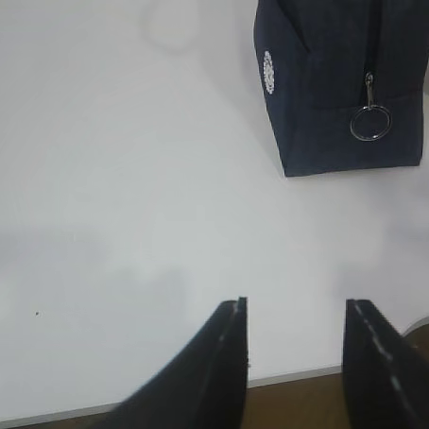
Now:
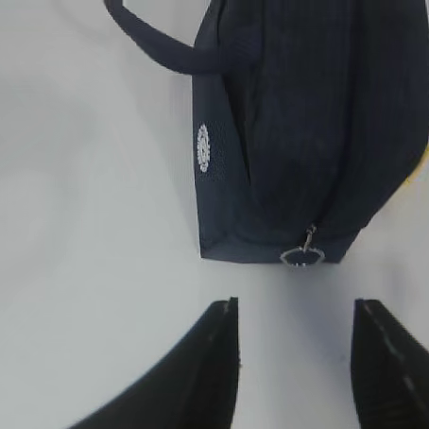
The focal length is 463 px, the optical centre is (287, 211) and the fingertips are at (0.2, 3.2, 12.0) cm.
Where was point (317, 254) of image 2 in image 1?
[383, 114]
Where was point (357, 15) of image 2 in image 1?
out of view
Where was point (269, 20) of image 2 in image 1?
out of view
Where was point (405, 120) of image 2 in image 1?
out of view
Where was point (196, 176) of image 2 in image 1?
[267, 104]
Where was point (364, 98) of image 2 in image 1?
out of view
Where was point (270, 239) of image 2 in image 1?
[336, 104]
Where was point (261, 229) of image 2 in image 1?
[324, 92]
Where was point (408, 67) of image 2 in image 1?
out of view
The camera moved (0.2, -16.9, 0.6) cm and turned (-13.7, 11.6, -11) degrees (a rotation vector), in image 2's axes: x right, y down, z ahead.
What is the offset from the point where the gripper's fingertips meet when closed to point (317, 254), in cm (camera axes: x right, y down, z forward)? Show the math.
In image 1: (383, 114)
Lens distortion: small
With the camera's turn undone = (383, 114) rotated by (13.7, -11.6, 11) degrees = (320, 7)
Parallax in y = 7 - 254 = -247 px
Pixels from centre = 7 - 211 = -204 px
Depth = (focal length * move down - pixels from centre * move ahead) / parallax = (463 * (-16.9) - (-204) * 0.6) / (-247) = (-7824.7 - (-122.4)) / (-247) = -7702.3 / (-247) = 31.2 cm
Right of the camera = (x - centre x) * depth / focal length = (317 - 287) * 31.2 / 463 = 2.0 cm
Down from the camera = (y - centre y) * depth / focal length = (254 - 211) * 31.2 / 463 = 2.9 cm
From the fingertips = (right, down, depth) - fingertips = (2.0, 2.9, 31.2) - (0.2, 3.2, 12.0) = (1.8, -0.3, 19.2) cm
Between the fingers? no
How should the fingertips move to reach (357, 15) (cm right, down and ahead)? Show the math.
In image 1: out of view, so can't triangulate
Depth by eye: about 20.9 cm
Right of the camera = (x - centre x) * depth / focal length = (357 - 287) * 20.9 / 463 = 3.2 cm
Down from the camera = (y - centre y) * depth / focal length = (15 - 211) * 20.9 / 463 = -8.8 cm
From the fingertips = (right, down, depth) - fingertips = (3.2, -8.8, 20.9) - (0.2, 3.2, 12.0) = (3.0, -12.0, 8.9) cm
Between the fingers? no
